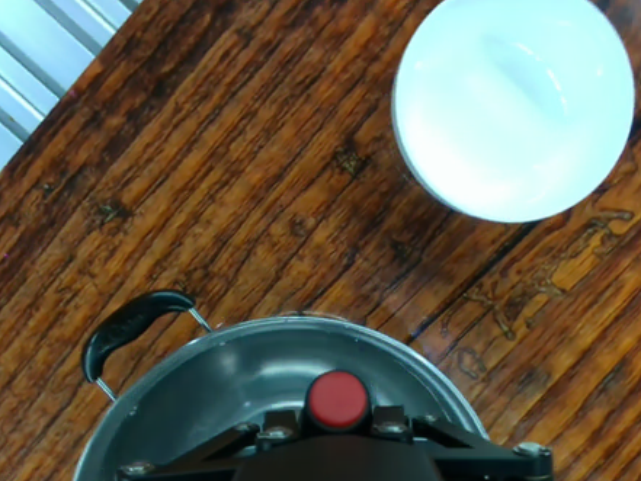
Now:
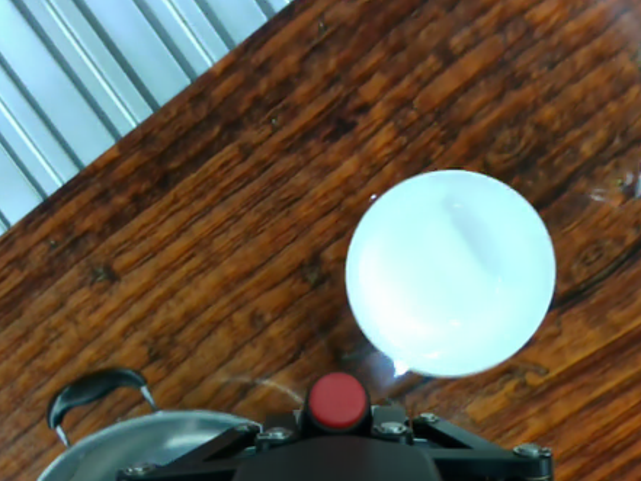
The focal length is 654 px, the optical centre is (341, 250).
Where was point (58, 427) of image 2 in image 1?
[99, 380]
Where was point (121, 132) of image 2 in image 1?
[101, 44]
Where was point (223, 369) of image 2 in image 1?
[271, 293]
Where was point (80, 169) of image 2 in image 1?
[61, 95]
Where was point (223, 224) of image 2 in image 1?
[237, 125]
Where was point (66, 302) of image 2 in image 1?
[75, 254]
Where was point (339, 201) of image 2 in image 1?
[362, 71]
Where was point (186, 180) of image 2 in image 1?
[185, 82]
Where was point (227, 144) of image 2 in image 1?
[223, 31]
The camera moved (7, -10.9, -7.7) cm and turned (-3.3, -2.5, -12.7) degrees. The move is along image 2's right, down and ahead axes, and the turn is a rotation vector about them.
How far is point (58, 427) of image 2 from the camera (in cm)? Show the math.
Match in image 1: (99, 380)
Lens distortion: small
Without the rotation = (99, 380) rotated by (3.3, 2.5, 12.7) degrees = (114, 288)
Disparity in y = 288 - 427 = -139 px
Pixels from centre = 288 - 250 = 38 px
Depth = (focal length * move down - pixels from centre * move ahead) / disparity = (654 * (-10.9) - 38 * (-7.7)) / (-139) = (-7128.6 - (-292.6)) / (-139) = -6836 / (-139) = 49.2 cm
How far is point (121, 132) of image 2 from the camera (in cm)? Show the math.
Match in image 1: (101, 44)
Lens distortion: small
Without the rotation = (101, 44) rotated by (3.3, 2.5, 12.7) degrees = (183, -40)
Disparity in y = -40 - 132 = -172 px
Pixels from centre = -40 - 250 = -290 px
Depth = (focal length * move down - pixels from centre * move ahead) / disparity = (654 * (-10.9) - (-290) * (-7.7)) / (-172) = (-7128.6 - 2233) / (-172) = -9361.6 / (-172) = 54.4 cm
